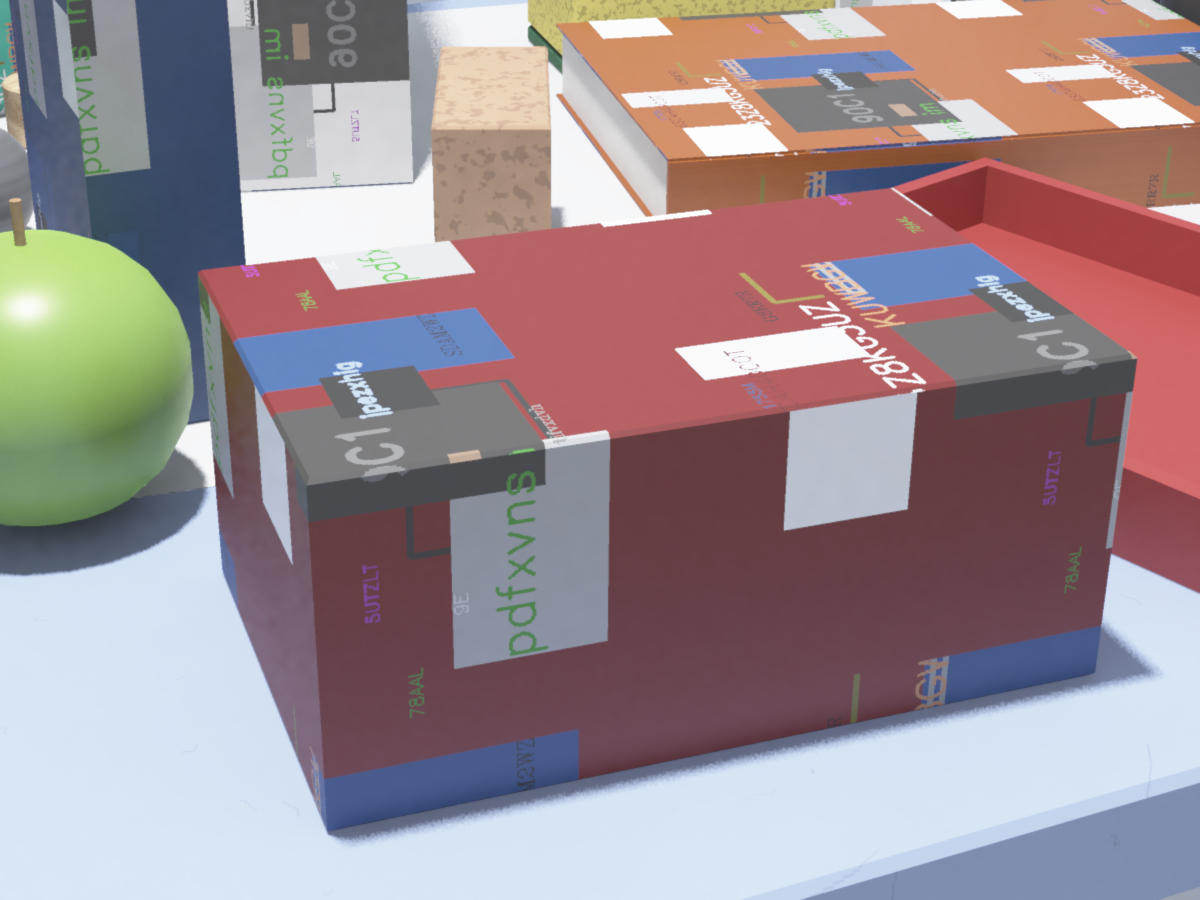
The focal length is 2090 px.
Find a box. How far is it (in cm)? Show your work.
Position in the image: (491, 142)
Edge pixels: (432, 145), (550, 142)
Span in pixels = √((550 - 432)² + (145 - 142)²) = 118 px
Real span ≈ 3.1 cm
Distance = focal length · real span / span in pixels = 2090 · 3.1 / 118 = 54.9 cm
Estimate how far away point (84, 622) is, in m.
0.436
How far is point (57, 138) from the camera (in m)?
0.511
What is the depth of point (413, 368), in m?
0.381
